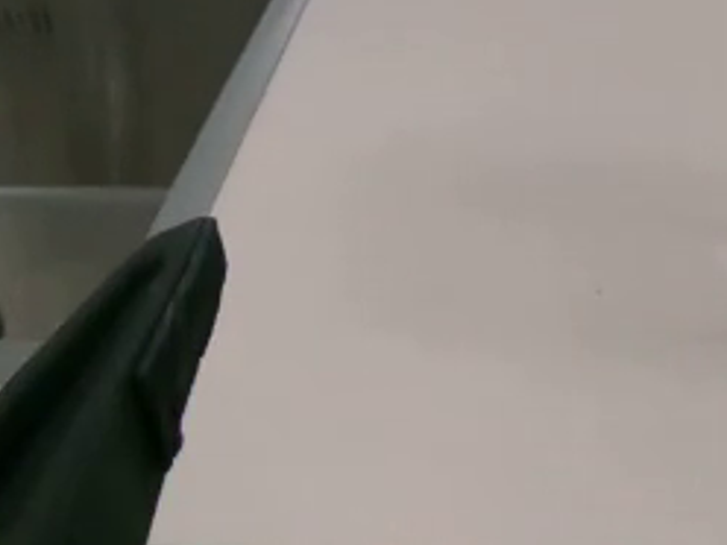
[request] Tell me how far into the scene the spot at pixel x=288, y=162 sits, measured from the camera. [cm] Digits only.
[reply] 47.0
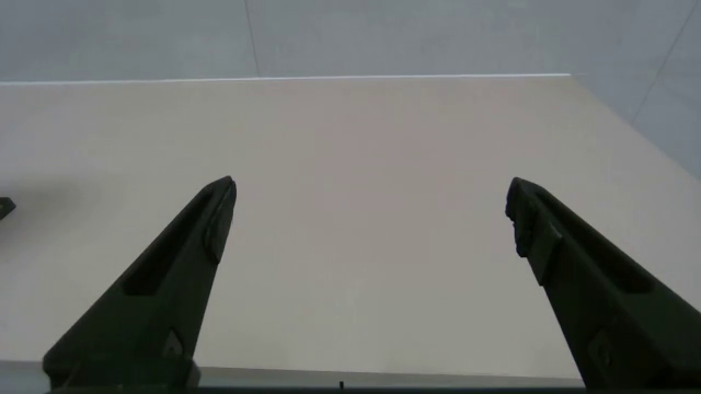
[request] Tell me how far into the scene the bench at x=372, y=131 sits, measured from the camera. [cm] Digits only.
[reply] 46.7
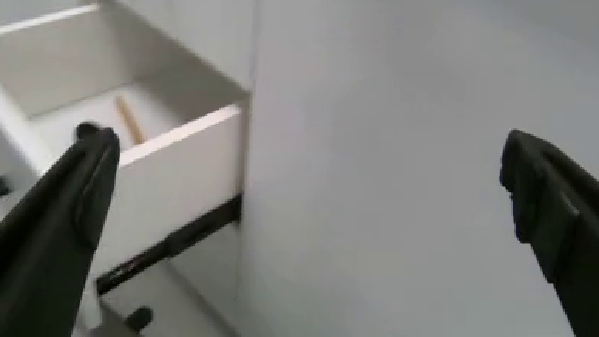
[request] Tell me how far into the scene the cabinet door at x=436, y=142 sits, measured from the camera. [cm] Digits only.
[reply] 36.6
